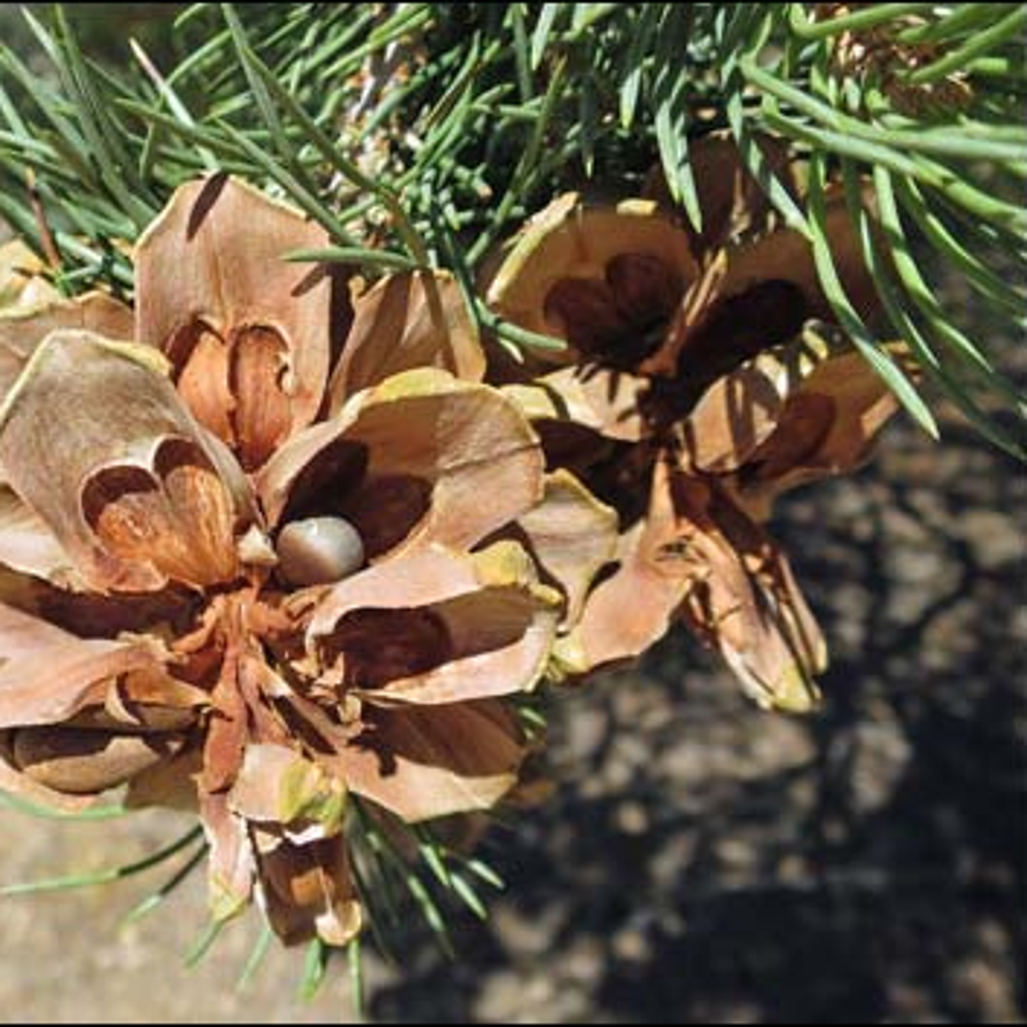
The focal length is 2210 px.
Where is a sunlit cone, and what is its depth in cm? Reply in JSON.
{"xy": [237, 557], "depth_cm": 20.0}
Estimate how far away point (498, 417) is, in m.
0.192
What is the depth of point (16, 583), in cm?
20.7
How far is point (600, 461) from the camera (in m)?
0.218
